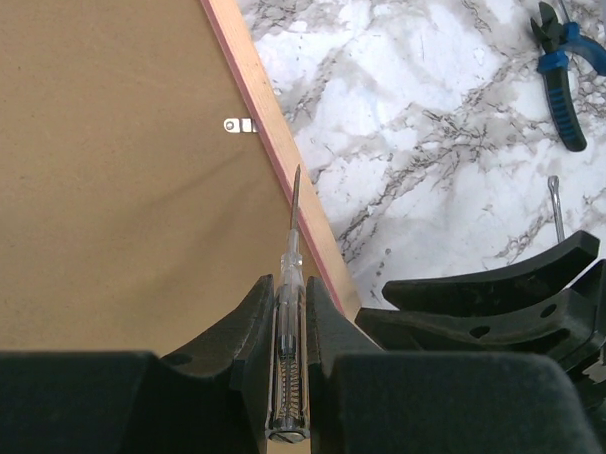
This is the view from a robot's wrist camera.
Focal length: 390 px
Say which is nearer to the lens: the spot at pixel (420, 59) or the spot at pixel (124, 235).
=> spot at pixel (124, 235)
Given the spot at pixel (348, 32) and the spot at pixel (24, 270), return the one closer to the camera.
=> spot at pixel (24, 270)
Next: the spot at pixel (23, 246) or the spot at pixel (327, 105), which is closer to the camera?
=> spot at pixel (23, 246)
